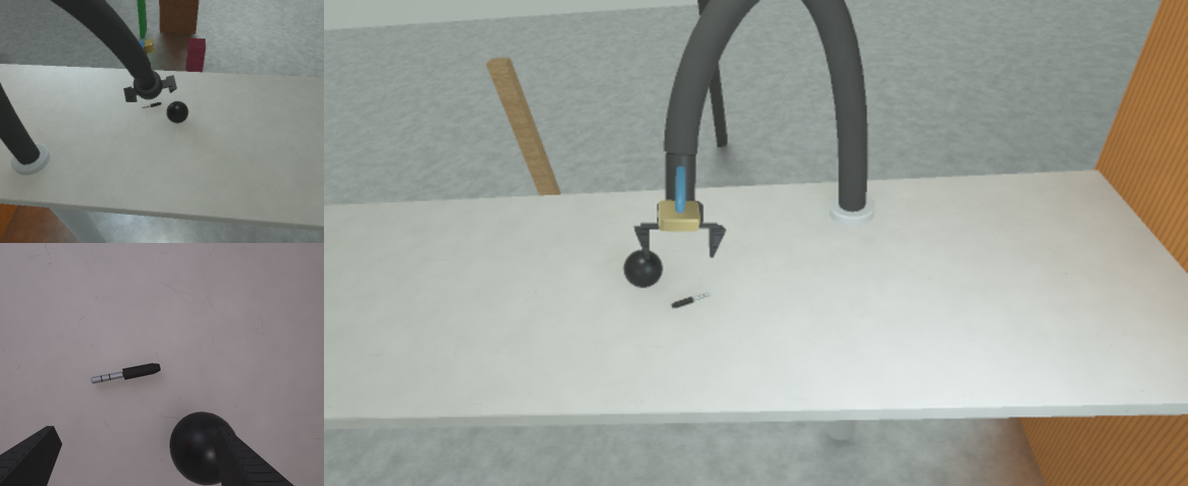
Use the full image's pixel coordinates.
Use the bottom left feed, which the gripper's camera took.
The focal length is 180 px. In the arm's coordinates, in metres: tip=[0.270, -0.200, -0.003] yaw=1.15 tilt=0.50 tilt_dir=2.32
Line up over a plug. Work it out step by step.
Plug: at (129, 373)
Spot straight below the gripper: (131, 402)
Error right in the picture ~ -0.002 m
Error up in the picture ~ 0.032 m
Picture right, in the arm's axes = (cos(yaw), sin(yaw)) = (cos(1.15), sin(1.15)) = (0.408, 0.913)
Picture up, in the arm's axes = (-sin(yaw), cos(yaw)) = (-0.913, 0.408)
Move = error right * picture right + error up * picture up = -0.002 * (0.408, 0.913) + 0.032 * (-0.913, 0.408) = (-0.030, 0.011) m
New position = tip + move = (0.270, -0.200) + (-0.030, 0.011) = (0.240, -0.189) m
Length of the move = sqrt((-0.030)**2 + 0.011**2) = 0.032 m
Lined up before the move (within 0.02 m)? 0.032 >= 0.02, so no
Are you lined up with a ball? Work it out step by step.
Ball: at (197, 447)
Spot straight below the gripper: (131, 402)
Error right in the picture ~ 0.050 m
Error up in the picture ~ -0.025 m
Picture right, in the arm's axes = (cos(yaw), sin(yaw)) = (cos(1.15), sin(1.15)) = (0.408, 0.913)
Picture up, in the arm's axes = (-sin(yaw), cos(yaw)) = (-0.913, 0.408)
Move = error right * picture right + error up * picture up = 0.050 * (0.408, 0.913) + (-0.025) * (-0.913, 0.408) = (0.043, 0.035) m
New position = tip + move = (0.270, -0.200) + (0.043, 0.035) = (0.313, -0.165) m
Length of the move = sqrt(0.043**2 + 0.035**2) = 0.055 m
Lined up (within 0.02 m)? 0.055 >= 0.02, so no
